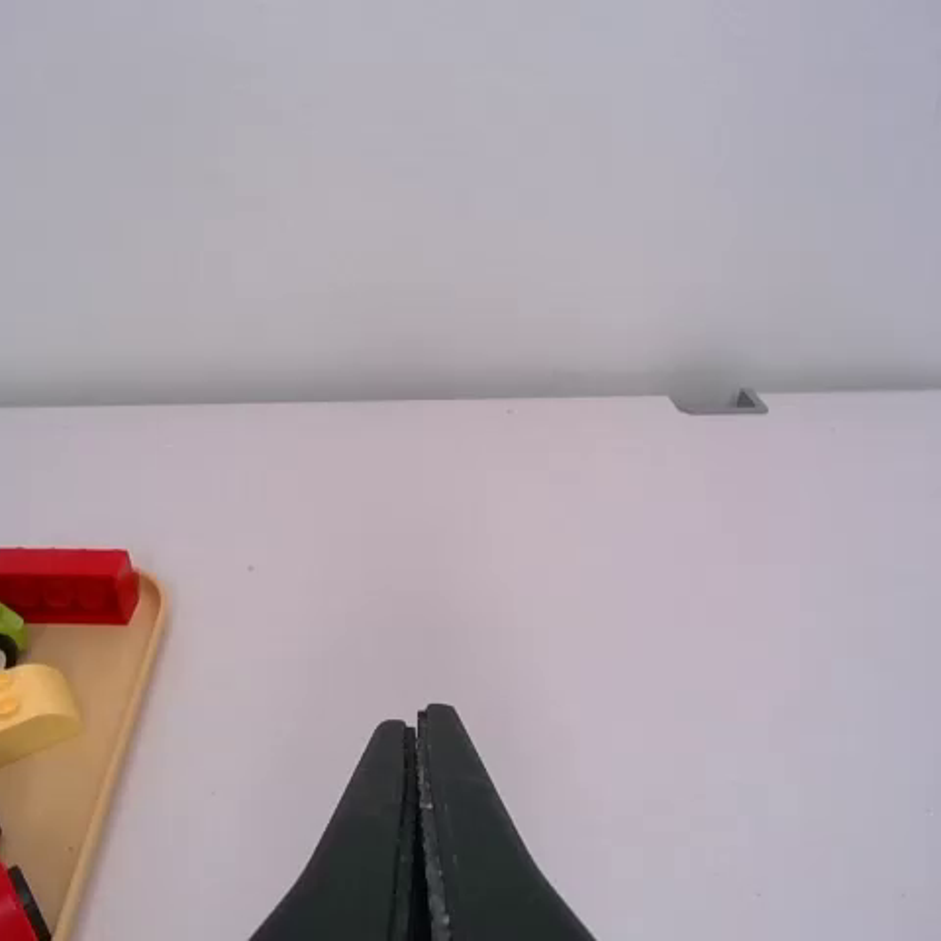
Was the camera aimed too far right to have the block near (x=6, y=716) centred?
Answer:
Yes
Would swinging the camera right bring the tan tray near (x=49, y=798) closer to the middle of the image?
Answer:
No
